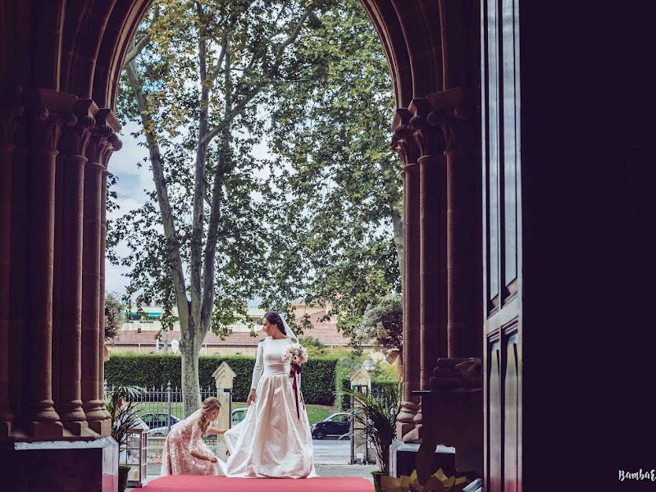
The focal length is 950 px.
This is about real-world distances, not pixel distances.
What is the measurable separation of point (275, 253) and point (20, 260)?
10.1 metres

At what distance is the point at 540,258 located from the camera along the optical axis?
1666 mm

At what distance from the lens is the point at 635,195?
168cm

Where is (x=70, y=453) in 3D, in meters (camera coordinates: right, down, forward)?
(-1.66, 1.34, 6.13)

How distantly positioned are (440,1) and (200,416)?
12.1ft

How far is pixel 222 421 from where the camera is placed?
15824 mm

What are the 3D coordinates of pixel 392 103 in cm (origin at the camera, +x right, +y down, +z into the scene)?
(106, -235, 1573)

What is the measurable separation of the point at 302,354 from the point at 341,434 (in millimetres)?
15639

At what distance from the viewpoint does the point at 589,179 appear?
1.68 metres

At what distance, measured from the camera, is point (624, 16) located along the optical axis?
5.64ft

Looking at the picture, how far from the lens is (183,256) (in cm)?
1597

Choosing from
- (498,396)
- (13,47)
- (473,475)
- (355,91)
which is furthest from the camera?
(355,91)

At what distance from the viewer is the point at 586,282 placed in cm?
166

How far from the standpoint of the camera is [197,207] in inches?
612

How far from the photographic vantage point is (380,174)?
52.5ft

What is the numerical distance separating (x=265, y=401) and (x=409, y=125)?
8.81 feet

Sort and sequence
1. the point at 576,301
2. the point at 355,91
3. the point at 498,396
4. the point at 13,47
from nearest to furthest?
the point at 576,301, the point at 498,396, the point at 13,47, the point at 355,91

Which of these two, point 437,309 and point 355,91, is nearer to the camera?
point 437,309

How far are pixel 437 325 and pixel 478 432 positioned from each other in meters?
3.21

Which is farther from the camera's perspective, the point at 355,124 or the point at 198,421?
the point at 355,124

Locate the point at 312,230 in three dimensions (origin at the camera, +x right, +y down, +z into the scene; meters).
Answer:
(-0.26, -0.26, 16.50)

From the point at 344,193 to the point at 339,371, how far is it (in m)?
10.1
